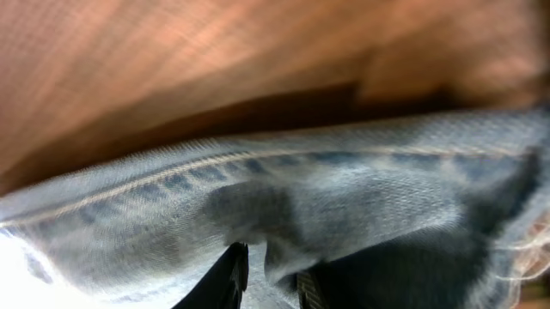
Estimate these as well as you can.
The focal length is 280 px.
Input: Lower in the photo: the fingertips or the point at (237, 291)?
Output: The point at (237, 291)
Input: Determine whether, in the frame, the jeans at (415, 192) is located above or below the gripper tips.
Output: Above
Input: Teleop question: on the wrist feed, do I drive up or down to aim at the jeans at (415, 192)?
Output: Up
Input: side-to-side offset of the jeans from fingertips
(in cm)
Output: 3.1cm to the right
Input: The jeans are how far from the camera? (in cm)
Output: 5.8cm
